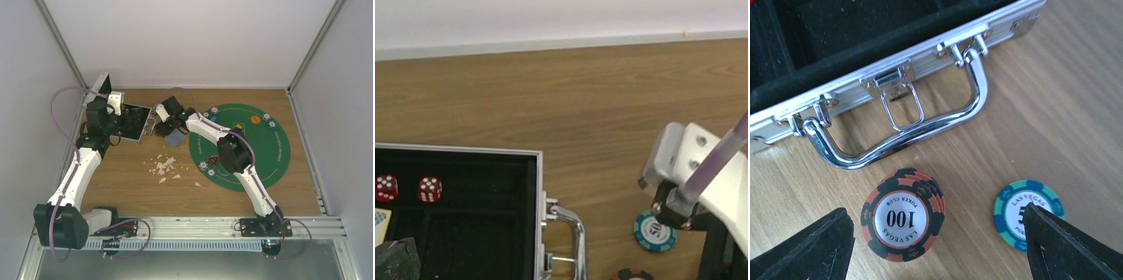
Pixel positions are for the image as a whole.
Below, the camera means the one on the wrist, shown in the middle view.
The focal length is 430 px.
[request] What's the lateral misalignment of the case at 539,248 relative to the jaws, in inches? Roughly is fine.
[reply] Roughly 2 in left.
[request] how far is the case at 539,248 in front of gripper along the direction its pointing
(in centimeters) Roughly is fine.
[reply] The case at 539,248: 18 cm.
